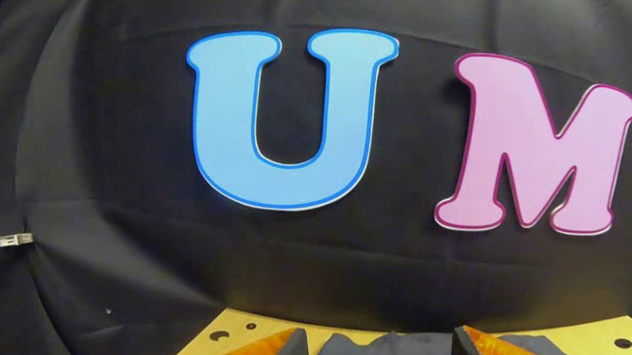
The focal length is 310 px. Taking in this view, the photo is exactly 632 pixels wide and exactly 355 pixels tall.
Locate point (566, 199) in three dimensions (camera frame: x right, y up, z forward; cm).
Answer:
(40.4, -3.4, 36.9)

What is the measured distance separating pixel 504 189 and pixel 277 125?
1.214 ft

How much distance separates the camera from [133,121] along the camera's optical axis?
53.5cm

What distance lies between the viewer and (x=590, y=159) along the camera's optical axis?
339mm

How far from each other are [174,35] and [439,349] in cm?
88.2

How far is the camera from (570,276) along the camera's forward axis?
410 millimetres

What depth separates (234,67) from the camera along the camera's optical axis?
458mm

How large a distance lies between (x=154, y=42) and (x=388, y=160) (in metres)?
0.53

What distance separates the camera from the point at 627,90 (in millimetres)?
290

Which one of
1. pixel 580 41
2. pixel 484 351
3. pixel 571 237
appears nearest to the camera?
pixel 484 351

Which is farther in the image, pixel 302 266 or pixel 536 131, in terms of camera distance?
pixel 302 266

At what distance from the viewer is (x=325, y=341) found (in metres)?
0.56

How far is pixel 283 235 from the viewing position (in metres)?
0.52

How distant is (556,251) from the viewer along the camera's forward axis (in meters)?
0.40

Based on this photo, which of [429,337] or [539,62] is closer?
[539,62]

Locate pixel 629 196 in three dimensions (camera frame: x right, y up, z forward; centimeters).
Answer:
(56.9, -2.6, 33.0)

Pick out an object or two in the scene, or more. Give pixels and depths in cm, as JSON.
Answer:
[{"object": "black cloth wall", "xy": [307, 268], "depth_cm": 53.8}]

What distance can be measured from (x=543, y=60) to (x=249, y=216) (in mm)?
571
